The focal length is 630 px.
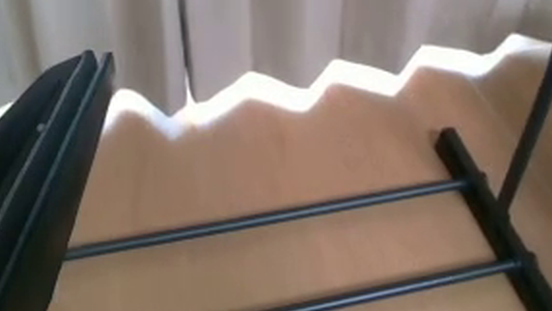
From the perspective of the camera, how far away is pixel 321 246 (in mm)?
1007

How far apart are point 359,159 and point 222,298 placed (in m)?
0.358

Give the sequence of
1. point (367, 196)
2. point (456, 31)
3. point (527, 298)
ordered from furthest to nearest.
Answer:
point (456, 31) > point (367, 196) > point (527, 298)

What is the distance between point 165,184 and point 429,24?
614 mm

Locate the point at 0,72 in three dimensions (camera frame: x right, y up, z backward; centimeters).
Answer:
(-47.5, 14.5, -109.2)

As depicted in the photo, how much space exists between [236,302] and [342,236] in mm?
200

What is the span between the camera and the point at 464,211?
1.052m

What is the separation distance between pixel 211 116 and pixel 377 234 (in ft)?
1.294

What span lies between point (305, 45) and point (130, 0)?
0.336m

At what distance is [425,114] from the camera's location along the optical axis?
1.217m

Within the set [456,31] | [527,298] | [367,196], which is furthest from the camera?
[456,31]

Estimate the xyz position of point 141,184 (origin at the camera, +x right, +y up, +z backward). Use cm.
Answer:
(-22.7, -4.7, -109.0)

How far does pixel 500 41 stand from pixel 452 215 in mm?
480

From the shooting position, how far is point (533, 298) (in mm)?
916

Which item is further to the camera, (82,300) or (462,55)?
(462,55)

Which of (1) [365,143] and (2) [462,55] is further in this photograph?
(2) [462,55]

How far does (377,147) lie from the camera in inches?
45.52

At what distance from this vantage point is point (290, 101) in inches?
48.87

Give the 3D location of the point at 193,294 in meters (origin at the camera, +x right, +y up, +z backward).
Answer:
(-0.118, -0.201, -0.948)

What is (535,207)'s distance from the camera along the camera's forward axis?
41.74 inches

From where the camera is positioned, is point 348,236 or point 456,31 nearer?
point 348,236

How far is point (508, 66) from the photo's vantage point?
1331mm

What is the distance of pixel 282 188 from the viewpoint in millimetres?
1088
